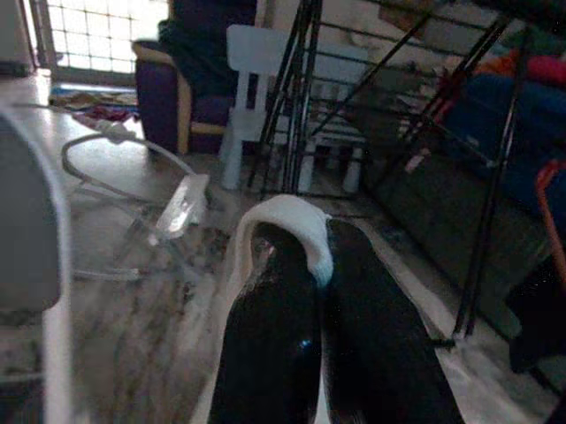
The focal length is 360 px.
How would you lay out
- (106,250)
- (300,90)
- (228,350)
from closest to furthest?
(228,350)
(300,90)
(106,250)

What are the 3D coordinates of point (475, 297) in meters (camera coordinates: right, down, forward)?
(0.496, 0.229, 0.951)

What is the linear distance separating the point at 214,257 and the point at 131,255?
237 millimetres

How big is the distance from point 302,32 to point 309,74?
11.5 cm

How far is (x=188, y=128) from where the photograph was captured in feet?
4.950

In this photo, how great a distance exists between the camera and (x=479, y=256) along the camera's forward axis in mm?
946

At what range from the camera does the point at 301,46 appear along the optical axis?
32.05 inches

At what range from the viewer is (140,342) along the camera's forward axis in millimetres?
823

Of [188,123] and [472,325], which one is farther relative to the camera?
[188,123]

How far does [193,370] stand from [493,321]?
85.6 cm

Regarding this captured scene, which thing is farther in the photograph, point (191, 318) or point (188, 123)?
point (188, 123)

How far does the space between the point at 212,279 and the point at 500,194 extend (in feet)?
2.775

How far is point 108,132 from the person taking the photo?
107.5 centimetres

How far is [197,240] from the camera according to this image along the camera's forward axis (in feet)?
3.756

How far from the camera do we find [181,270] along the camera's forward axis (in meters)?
0.921

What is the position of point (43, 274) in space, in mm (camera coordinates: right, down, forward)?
(-186, 48, 271)

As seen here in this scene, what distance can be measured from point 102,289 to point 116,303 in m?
0.060

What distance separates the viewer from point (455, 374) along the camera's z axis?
935mm

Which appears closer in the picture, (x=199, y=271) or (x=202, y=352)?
(x=202, y=352)

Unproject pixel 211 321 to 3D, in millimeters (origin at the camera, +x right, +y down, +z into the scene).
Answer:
(-193, 280, 912)

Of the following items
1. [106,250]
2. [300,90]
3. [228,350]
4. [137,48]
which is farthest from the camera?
[137,48]

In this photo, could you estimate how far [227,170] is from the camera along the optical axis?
1.401 m

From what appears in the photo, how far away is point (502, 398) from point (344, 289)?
1.102 meters
